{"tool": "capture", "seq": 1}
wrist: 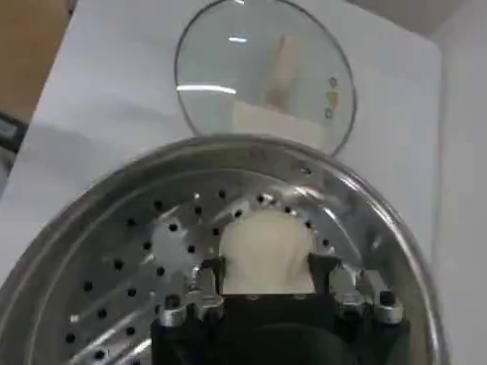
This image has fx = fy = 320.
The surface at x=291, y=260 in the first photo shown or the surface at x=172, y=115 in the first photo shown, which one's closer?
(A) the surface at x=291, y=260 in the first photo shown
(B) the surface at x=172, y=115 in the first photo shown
(A) the surface at x=291, y=260 in the first photo shown

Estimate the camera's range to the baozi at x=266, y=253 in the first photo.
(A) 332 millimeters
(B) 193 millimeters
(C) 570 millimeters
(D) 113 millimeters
(B) 193 millimeters

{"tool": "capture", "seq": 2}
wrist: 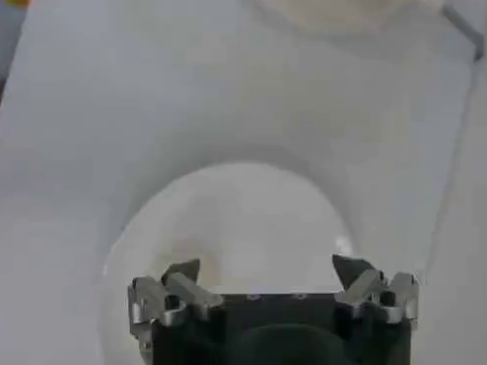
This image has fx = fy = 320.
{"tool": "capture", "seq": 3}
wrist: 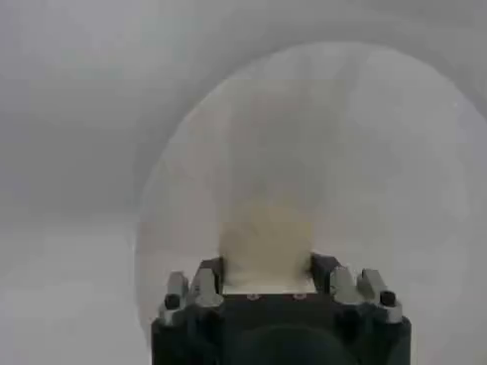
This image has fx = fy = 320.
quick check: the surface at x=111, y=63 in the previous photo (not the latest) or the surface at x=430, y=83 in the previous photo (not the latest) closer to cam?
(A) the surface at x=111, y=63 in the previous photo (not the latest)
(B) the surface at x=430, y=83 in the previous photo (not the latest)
(A) the surface at x=111, y=63 in the previous photo (not the latest)

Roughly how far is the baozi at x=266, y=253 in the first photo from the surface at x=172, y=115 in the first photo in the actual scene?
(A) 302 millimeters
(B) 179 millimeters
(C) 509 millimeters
(A) 302 millimeters

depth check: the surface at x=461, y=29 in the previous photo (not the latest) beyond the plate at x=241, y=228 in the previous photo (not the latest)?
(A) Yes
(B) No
(A) Yes

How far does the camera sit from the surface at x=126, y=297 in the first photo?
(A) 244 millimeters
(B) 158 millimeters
(A) 244 millimeters

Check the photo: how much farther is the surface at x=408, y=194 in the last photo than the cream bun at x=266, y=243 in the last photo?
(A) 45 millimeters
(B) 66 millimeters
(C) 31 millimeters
(B) 66 millimeters

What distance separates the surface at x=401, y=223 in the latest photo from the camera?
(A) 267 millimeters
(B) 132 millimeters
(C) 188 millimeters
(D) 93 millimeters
(A) 267 millimeters

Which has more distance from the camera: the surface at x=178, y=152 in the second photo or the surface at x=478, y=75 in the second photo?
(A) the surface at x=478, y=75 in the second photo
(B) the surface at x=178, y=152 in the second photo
(A) the surface at x=478, y=75 in the second photo

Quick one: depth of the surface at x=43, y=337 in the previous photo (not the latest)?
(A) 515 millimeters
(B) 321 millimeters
(B) 321 millimeters

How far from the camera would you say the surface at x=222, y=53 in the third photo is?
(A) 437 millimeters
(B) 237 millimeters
(B) 237 millimeters

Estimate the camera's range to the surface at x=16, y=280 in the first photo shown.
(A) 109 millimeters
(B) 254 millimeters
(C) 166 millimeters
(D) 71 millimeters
(C) 166 millimeters

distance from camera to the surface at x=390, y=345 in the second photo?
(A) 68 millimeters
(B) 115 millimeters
(B) 115 millimeters

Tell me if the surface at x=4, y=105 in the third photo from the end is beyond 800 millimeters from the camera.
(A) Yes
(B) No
(A) Yes

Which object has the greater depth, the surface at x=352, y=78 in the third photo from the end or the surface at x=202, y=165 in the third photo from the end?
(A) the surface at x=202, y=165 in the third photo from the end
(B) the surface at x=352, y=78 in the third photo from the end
(B) the surface at x=352, y=78 in the third photo from the end

